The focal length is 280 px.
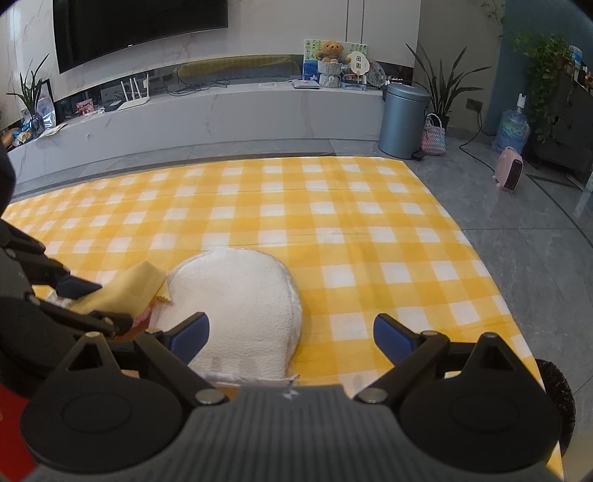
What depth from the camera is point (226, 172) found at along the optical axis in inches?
15.85

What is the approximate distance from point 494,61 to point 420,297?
2301 mm

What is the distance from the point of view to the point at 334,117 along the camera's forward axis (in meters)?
1.430

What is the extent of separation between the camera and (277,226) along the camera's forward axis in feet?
1.017

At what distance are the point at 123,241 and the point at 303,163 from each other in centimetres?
28.8

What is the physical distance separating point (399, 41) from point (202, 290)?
1892 millimetres

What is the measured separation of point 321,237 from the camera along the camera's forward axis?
0.298 metres

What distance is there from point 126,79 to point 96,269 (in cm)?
176.2

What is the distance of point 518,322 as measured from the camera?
2.121ft

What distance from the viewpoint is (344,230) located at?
30.7cm

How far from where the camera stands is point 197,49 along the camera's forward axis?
4.179 feet

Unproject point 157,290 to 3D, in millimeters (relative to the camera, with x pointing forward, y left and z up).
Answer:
(215, 114, -33)

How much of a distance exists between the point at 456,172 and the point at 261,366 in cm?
158.7

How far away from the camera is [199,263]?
25.7 centimetres

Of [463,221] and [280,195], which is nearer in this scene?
[280,195]

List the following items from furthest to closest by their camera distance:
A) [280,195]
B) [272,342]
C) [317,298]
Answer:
[280,195]
[317,298]
[272,342]

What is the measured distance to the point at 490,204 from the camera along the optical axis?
1116 mm

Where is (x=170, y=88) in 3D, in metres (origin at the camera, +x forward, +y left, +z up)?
(1.416, 0.769, 1.036)

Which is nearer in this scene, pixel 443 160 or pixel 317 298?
pixel 317 298

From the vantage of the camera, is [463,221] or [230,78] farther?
[230,78]

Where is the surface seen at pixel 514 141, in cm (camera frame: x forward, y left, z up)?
(150.9, -172.2, 85.5)

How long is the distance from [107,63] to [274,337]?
202.1 cm

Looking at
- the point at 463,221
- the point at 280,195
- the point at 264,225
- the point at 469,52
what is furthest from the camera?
the point at 469,52
